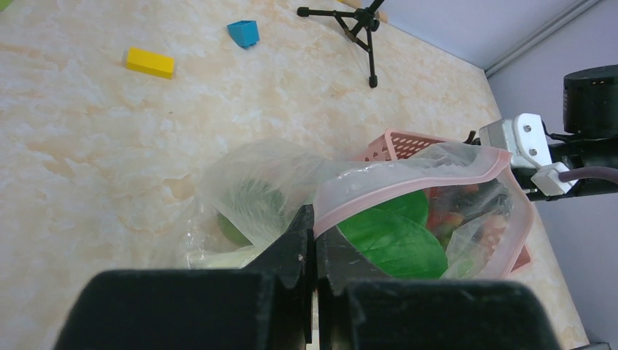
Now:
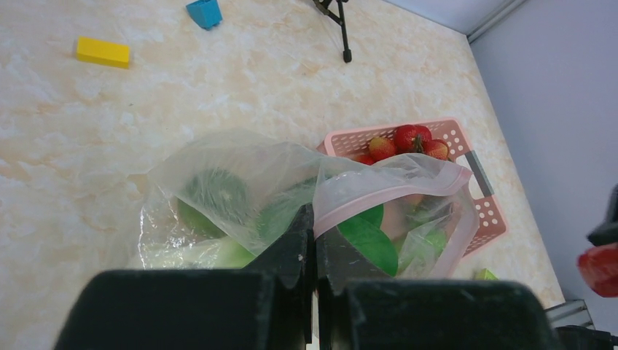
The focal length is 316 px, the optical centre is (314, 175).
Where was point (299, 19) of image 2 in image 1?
[328, 44]
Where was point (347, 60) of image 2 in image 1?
[372, 85]
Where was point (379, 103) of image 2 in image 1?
[402, 128]
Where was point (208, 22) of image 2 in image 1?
[246, 42]
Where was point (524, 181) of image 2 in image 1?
[542, 215]
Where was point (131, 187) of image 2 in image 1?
[166, 190]
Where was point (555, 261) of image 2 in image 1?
[576, 299]
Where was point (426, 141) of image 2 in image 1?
hidden
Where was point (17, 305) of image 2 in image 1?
[51, 299]
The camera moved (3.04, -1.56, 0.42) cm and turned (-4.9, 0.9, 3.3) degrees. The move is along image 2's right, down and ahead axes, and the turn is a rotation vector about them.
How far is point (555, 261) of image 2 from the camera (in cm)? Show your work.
Same point in image 1: (576, 299)
Lens distortion: small
Without the rotation = (576, 299) rotated by (4.9, -0.9, -3.3) degrees = (567, 253)
Shift in x = 567 - 555 = 12 px
Pixels from centre = 567 - 314 = 253 px
Depth = (focal length * move right - pixels from centre * move ahead) / shift = (316 * 3.04 - 253 * 0.42) / 12 = (960.64 - 106.26) / 12 = 854.38 / 12 = 71.2 cm
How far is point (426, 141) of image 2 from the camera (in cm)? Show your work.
Same point in image 1: hidden, so can't triangulate
Estimated depth ≈ 45.9 cm
